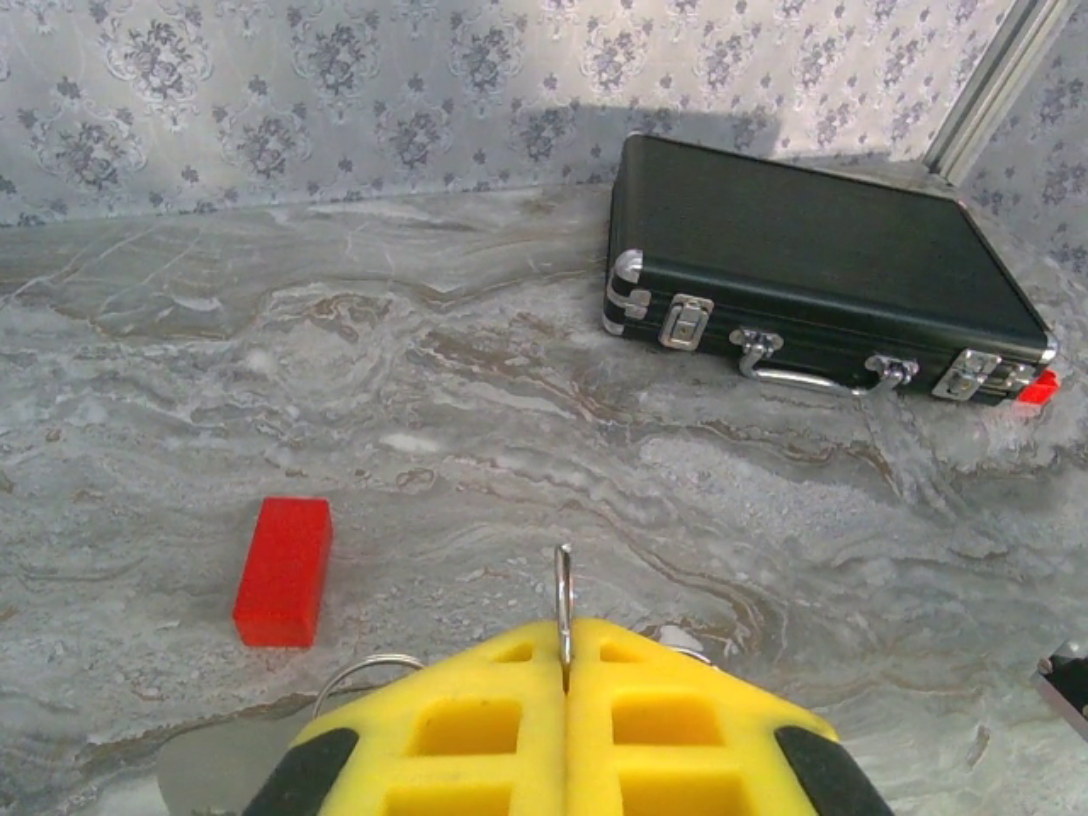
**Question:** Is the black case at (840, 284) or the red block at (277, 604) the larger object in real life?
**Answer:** the black case

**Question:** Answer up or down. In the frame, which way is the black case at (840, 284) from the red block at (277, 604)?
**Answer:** up

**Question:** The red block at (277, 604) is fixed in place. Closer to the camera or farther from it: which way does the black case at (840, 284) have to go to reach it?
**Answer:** closer

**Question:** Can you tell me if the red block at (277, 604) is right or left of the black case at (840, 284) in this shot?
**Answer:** left

